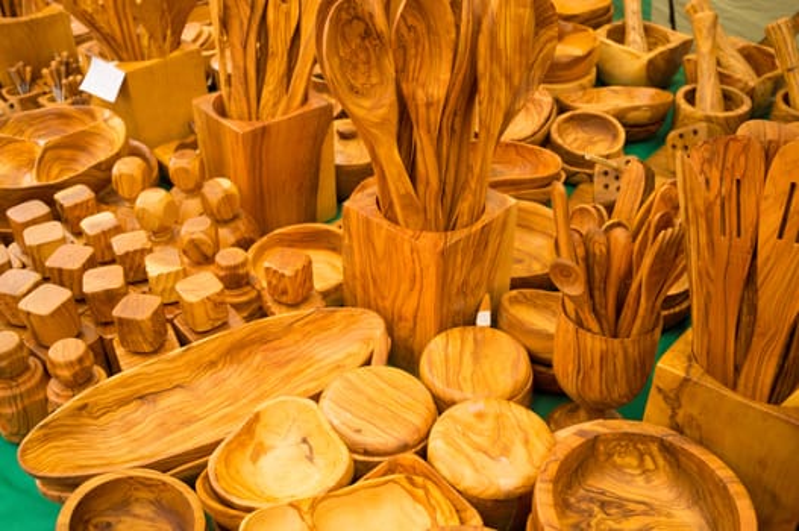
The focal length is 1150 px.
Operator: Depth estimate for point (x=384, y=59), please.
Robot: 86.1 centimeters.
Operator: need distance the wooden pepper mill @ (x=70, y=370) to the small wooden bowl @ (x=279, y=457)
Robot: 18.5 centimeters.
Operator: How far from the camera would you say the wooden utensil holder @ (x=423, y=270) is?
Robot: 92.8 centimeters.
Operator: how far away is the pale wooden dish @ (x=197, y=393) from the wooden utensil holder @ (x=423, y=270)
Robot: 21.0 centimeters.
Operator: Estimate the real-world distance between point (x=766, y=329) and point (x=196, y=445).
Robot: 42.4 centimeters.
Operator: How far is point (x=247, y=340) away from point (x=384, y=59)?
Robot: 26.9 centimeters.
Operator: How far away from the viewer does the small wooden bowl @ (x=279, y=457) sit?
Robot: 85.7 centimeters.
Operator: I wonder if point (x=766, y=329) is further away from the camera than the pale wooden dish @ (x=197, y=393). True or false?
Robot: False.
